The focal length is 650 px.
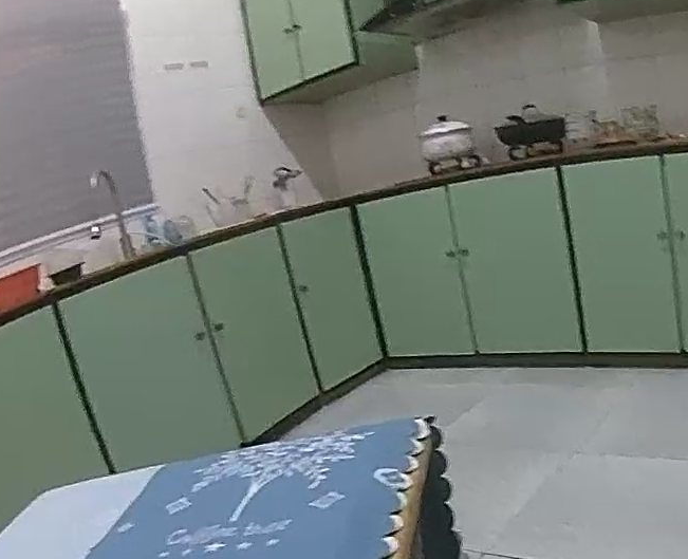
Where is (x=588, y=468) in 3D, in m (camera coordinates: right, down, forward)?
(0.612, 0.466, 1.499)

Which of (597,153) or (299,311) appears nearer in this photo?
(597,153)

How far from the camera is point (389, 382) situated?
2702 millimetres

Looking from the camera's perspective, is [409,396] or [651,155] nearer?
[651,155]

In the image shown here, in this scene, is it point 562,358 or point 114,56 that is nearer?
point 562,358

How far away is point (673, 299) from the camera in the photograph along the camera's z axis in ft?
6.506

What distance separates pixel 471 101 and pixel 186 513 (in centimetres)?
264.1

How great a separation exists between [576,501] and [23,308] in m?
1.599

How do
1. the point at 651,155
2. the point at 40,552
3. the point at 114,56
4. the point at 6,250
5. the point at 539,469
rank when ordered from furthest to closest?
1. the point at 114,56
2. the point at 6,250
3. the point at 651,155
4. the point at 539,469
5. the point at 40,552

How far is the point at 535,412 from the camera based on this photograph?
197.3cm

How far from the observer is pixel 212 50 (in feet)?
9.940

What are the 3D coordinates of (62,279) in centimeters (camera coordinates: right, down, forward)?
(-86.8, -5.4, 188.9)

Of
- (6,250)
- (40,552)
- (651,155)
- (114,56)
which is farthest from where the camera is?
(114,56)

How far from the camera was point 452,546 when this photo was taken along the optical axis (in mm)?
729

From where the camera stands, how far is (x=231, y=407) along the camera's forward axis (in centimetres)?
221.9

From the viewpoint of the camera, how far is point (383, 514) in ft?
1.686

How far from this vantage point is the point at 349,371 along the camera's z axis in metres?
2.696

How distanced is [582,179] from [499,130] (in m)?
0.494

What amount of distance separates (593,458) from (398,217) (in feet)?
4.569

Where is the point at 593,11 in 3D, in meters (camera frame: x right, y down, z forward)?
(0.860, -1.096, 2.251)

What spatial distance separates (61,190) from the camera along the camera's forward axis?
2.426 m

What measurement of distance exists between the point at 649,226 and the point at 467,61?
4.314 ft

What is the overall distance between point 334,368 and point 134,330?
933mm
